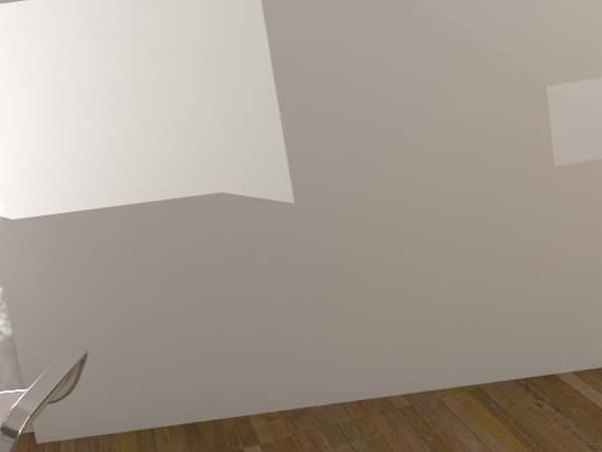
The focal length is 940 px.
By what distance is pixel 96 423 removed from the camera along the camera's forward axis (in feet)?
12.1

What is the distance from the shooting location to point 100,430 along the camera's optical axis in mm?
3709

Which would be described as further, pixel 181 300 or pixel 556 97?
pixel 181 300

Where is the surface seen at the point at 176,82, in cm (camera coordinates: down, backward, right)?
(-51, -337, -44)

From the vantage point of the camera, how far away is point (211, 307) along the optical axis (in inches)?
141

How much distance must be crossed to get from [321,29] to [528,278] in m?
1.21

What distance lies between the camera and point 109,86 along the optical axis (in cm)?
338

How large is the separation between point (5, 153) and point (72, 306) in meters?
0.61

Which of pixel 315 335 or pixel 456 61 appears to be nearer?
pixel 456 61

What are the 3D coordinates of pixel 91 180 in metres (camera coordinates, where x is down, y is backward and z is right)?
(-0.16, -3.46, -0.75)

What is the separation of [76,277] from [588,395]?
1930 mm

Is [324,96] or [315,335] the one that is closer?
[324,96]

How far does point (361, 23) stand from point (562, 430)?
5.15 feet

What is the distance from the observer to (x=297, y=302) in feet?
11.7

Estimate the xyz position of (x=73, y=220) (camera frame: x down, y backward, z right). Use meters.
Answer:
(-0.02, -3.50, -0.82)

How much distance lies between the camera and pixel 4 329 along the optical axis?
373 centimetres

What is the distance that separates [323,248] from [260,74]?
26.8 inches

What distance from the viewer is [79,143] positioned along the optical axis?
135 inches

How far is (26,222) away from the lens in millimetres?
3507

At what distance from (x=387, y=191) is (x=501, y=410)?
90 cm

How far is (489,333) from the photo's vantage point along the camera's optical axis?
358cm
